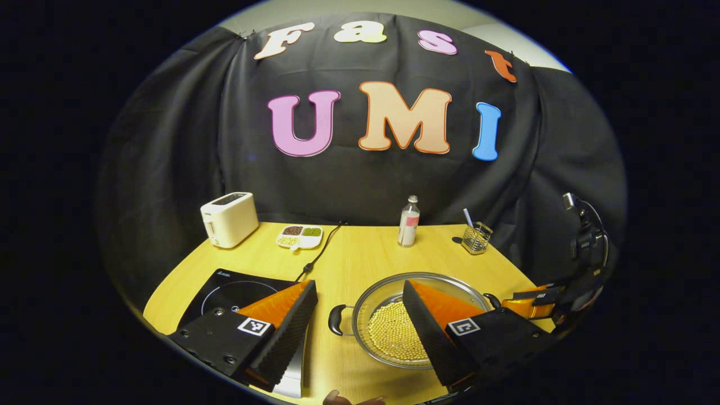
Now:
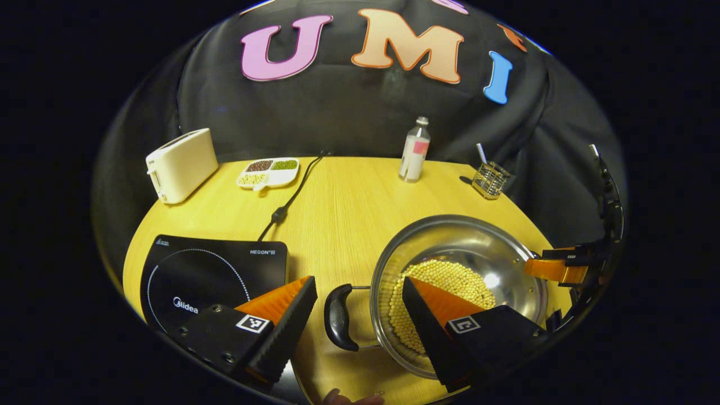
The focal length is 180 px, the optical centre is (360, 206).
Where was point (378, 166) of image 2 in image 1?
[383, 233]
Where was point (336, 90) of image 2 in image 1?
[350, 171]
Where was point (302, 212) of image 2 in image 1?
[323, 268]
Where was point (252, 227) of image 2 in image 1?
[289, 274]
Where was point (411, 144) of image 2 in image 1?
[404, 219]
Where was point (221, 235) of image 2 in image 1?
[265, 277]
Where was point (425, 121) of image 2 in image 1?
[415, 200]
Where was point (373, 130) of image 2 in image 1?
[380, 202]
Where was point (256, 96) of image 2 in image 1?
[286, 166]
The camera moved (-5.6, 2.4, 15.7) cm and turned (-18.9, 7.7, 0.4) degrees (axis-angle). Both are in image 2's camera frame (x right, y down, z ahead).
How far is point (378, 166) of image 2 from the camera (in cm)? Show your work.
Same point in image 1: (383, 233)
Lens distortion: small
With the camera's turn undone = (383, 233) rotated by (18.9, -7.7, -0.4) degrees = (359, 173)
Parallax in x = 359 − 378 = -19 px
Pixels from centre = 359 − 360 = -1 px
Depth = (focal length × move right − pixels from centre × move ahead) / parallax = (180 × (-5.6) − (-1) × 15.7) / (-19) = (-1008 − (-15.7)) / (-19) = -992.3 / (-19) = 52.2 cm
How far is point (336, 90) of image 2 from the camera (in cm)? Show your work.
Same point in image 1: (350, 171)
Lens distortion: too large to triangulate
Depth by eye ≈ 41.5 cm
